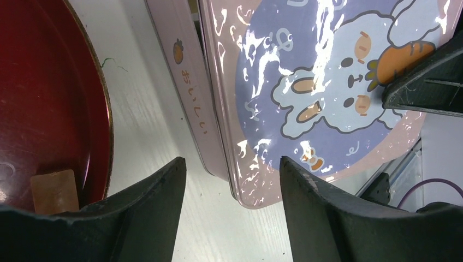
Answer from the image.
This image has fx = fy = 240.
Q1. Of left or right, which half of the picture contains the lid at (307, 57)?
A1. Right.

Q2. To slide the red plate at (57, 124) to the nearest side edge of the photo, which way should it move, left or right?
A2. Left.

